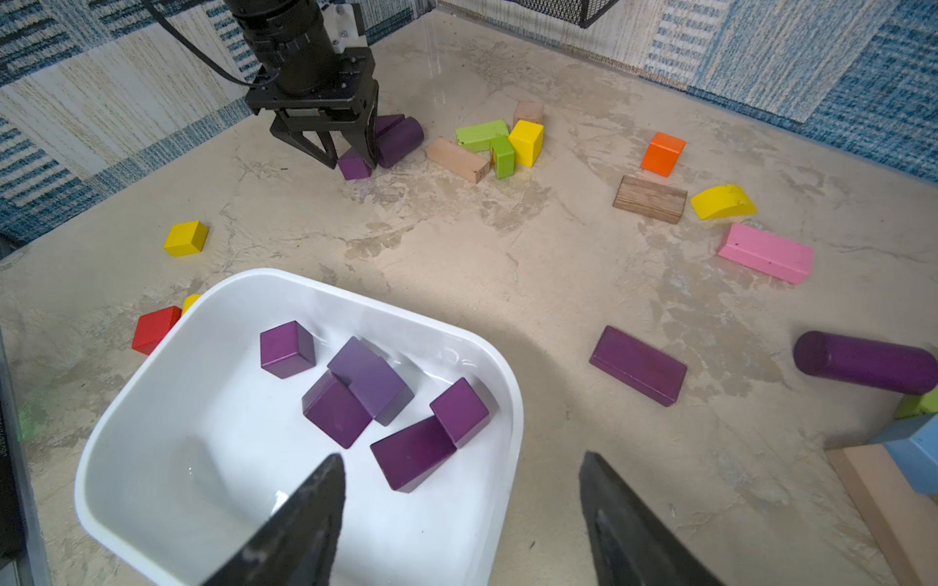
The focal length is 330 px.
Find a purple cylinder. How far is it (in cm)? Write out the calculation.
Pixel: (402, 139)
Edges: (377, 157), (419, 125)
Size in the image = √((419 - 377)² + (157 - 125)²) = 53 px
True size ≈ 6.3 cm
Distance from the camera = focal length × true size / size in the image = 330 × 6.3 / 53 = 39.2 cm
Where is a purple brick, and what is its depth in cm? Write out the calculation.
Pixel: (627, 359)
Edges: (629, 385), (650, 346)
Size in the image = √((650 - 629)² + (385 - 346)²) = 44 px
True size ≈ 3.2 cm
Distance from the camera = focal length × true size / size in the image = 330 × 3.2 / 44 = 24.0 cm
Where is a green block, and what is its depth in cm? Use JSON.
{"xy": [503, 151], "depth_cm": 34.5}
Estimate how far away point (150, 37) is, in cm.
42.4
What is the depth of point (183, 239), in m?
0.344
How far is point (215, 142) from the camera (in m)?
0.450
